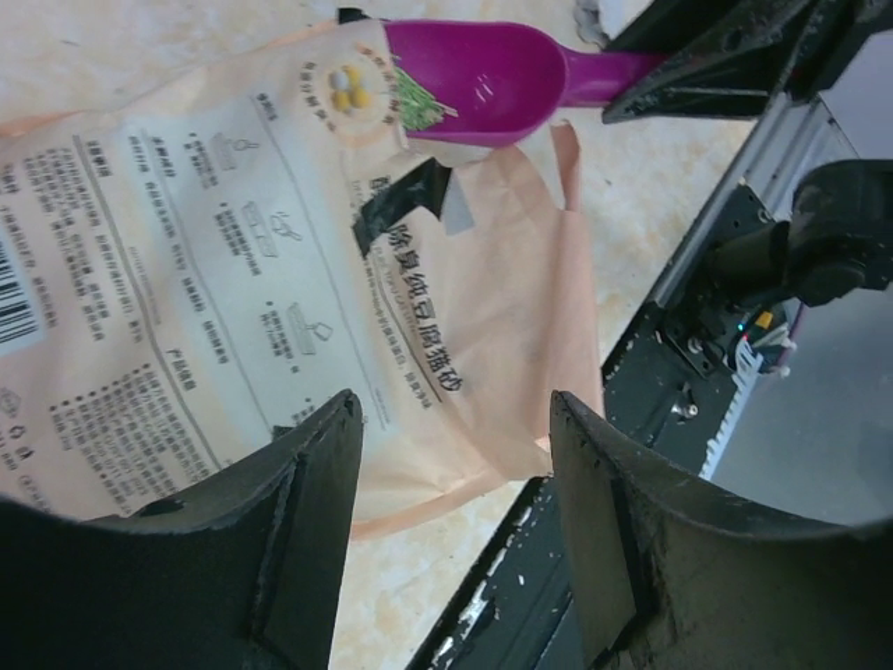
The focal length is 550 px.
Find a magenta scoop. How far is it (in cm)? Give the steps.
Location: (504, 76)
Endpoints: (521, 138), (525, 25)
Size in pixels = sqrt((525 - 521)**2 + (138 - 25)**2) = 113 px
Real size ~ 5.7 cm
Depth = focal length * real size / size in pixels = 550 * 5.7 / 113 = 27.7 cm
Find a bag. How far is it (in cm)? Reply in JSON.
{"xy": [225, 251], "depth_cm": 21.8}
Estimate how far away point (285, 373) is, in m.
0.232
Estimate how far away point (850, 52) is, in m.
0.224
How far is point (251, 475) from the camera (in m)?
0.090
